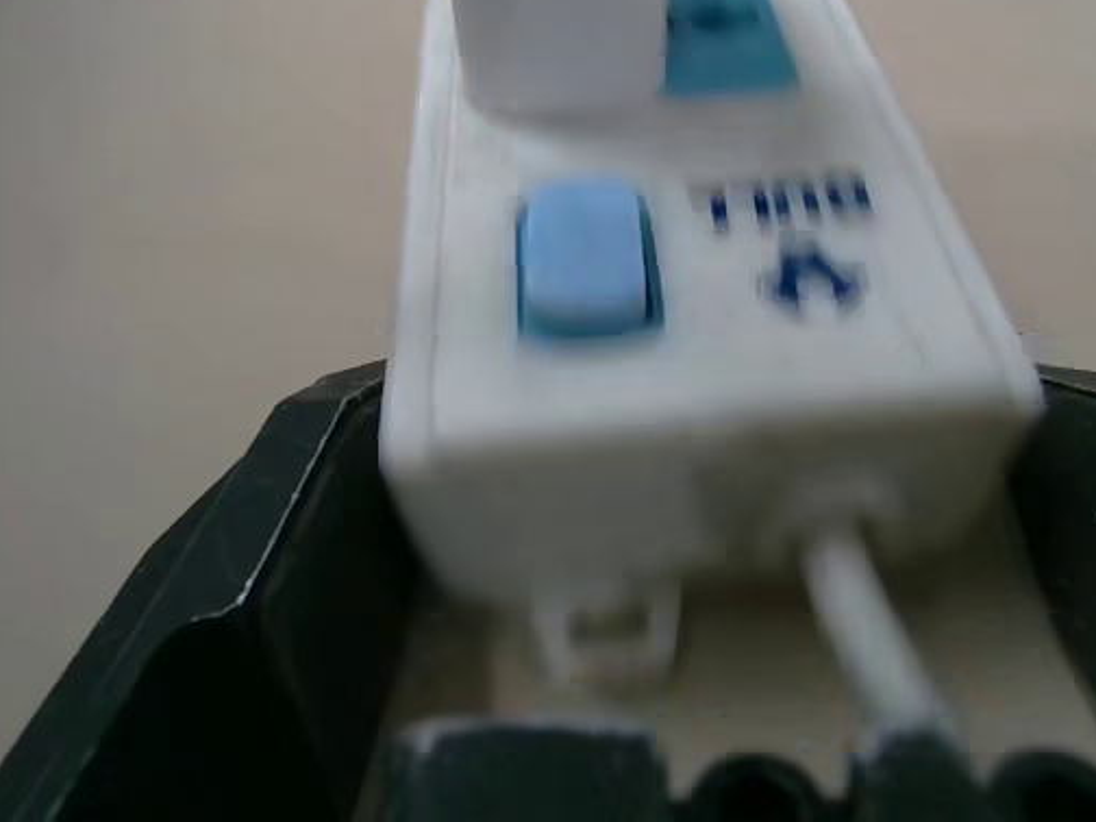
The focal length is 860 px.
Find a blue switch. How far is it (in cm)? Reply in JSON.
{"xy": [586, 257], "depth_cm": 7.7}
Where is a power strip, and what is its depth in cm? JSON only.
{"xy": [703, 327], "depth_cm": 7.5}
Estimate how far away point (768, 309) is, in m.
0.076
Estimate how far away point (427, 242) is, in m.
0.082
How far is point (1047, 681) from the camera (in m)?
0.088
